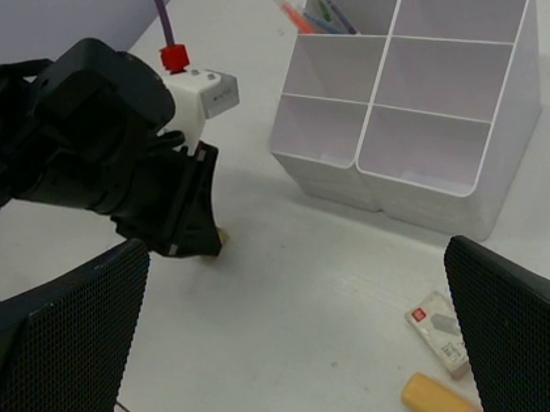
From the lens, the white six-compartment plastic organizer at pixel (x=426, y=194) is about 14.1 inches away.
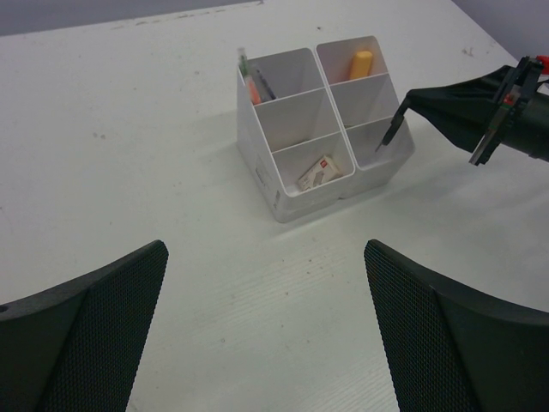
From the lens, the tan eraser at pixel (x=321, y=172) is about 16.5 inches away.
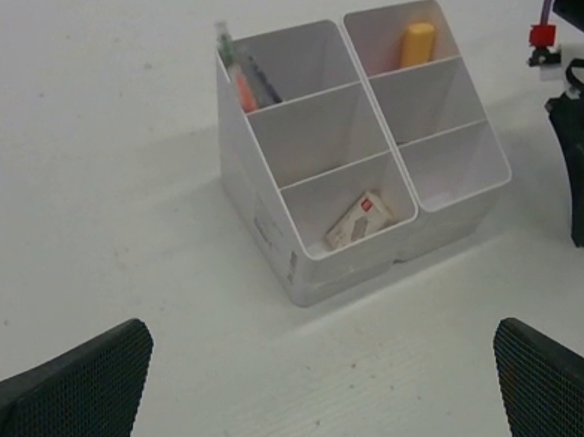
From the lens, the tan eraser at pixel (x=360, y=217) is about 17.4 inches away.
